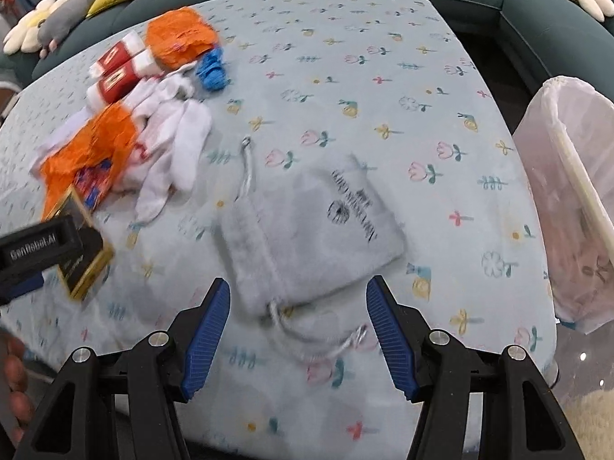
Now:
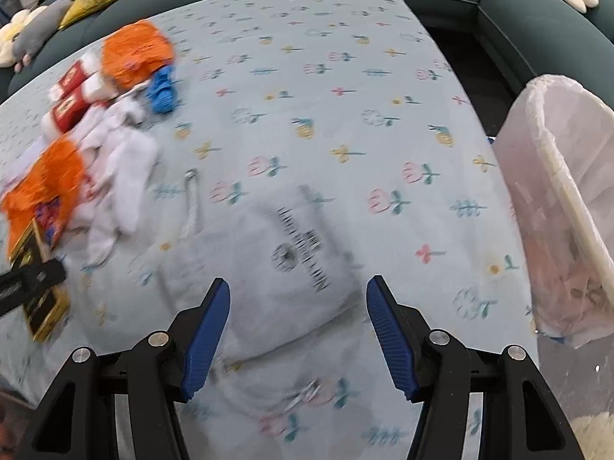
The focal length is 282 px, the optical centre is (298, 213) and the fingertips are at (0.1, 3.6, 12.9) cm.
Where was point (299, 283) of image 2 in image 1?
[351, 234]
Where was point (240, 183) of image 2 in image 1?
[292, 152]
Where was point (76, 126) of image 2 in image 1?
[125, 97]
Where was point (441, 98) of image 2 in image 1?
[467, 91]
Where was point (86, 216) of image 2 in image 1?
[136, 178]
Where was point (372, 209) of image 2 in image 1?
[411, 178]
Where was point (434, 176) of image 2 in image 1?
[463, 155]
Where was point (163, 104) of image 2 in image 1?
[215, 81]
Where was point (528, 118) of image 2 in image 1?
[544, 111]
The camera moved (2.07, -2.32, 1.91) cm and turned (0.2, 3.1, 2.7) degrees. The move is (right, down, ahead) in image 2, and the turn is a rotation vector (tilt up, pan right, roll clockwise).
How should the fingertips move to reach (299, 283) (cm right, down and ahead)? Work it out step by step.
Same point in image 1: (351, 234)
Lens distortion: small
With the camera's turn undone = (351, 234) rotated by (-0.2, -3.1, -2.7) degrees = (336, 233)
Shift in y = 233 - 283 = -50 px
Pixels from centre = 233 - 213 = 20 px
Depth = (focal length * move down - pixels from centre * move ahead) / shift = (282 * (-2.32) - 20 * 1.91) / (-50) = (-654.24 - 38.2) / (-50) = -692.44 / (-50) = 13.8 cm
Right of the camera = (x - centre x) * depth / focal length = (299 - 298) * 13.8 / 282 = 0.0 cm
Down from the camera = (y - centre y) * depth / focal length = (283 - 213) * 13.8 / 282 = 3.4 cm
From the fingertips = (right, down, depth) - fingertips = (0.0, 3.4, 13.8) - (0.1, 3.6, 12.9) = (-0.1, -0.2, 0.9) cm
Between the fingers? maybe
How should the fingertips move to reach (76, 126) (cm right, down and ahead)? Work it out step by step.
Same point in image 1: (125, 97)
Lens distortion: noticeable, but triangulation still works here
With the camera's turn undone = (125, 97) rotated by (-0.2, -3.1, -2.7) degrees = (98, 103)
Shift in y = 103 - 126 = -23 px
Pixels from centre = 103 - 213 = -110 px
Depth = (focal length * move down - pixels from centre * move ahead) / shift = (282 * (-2.32) - (-110) * 1.91) / (-23) = (-654.24 - (-210.1)) / (-23) = -444.14 / (-23) = 19.3 cm
Right of the camera: about -20.8 cm
Down from the camera: about -8.2 cm
From the fingertips = (right, down, depth) - fingertips = (-20.8, -8.2, 19.3) - (0.1, 3.6, 12.9) = (-20.9, -11.8, 6.4) cm
Between the fingers? no
